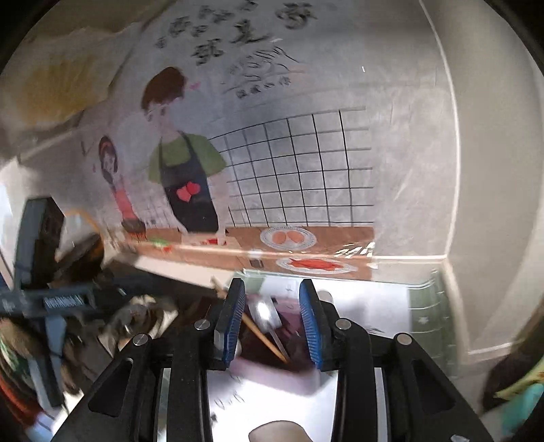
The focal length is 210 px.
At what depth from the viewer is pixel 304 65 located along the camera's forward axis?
0.763ft

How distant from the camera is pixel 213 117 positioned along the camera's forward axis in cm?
33.4

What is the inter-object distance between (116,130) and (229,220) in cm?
48.4

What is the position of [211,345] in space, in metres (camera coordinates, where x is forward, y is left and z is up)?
(0.071, 0.023, -0.045)

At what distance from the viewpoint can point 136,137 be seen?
0.437 m

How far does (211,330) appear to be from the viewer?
2.97 inches

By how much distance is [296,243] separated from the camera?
0.408 m

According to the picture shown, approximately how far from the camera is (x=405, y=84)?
0.190 metres

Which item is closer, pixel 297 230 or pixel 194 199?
pixel 297 230

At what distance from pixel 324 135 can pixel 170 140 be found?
0.334m

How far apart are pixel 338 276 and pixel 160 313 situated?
0.399 m

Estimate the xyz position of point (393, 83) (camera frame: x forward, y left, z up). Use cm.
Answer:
(19.8, -16.9, 20.4)

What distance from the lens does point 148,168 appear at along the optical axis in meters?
0.476

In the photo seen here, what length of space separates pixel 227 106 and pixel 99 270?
70.6cm

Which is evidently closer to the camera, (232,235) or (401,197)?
(401,197)

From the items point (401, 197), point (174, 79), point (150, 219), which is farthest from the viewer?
point (150, 219)

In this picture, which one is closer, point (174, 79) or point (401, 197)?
point (401, 197)

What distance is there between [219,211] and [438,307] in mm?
467

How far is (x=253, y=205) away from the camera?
0.403 metres

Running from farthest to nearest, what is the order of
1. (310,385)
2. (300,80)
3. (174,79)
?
(174,79)
(300,80)
(310,385)

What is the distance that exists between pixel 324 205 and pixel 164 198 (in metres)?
0.414

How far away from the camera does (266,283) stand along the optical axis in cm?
44.2

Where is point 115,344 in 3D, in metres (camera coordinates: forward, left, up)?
(0.322, 0.352, -0.255)
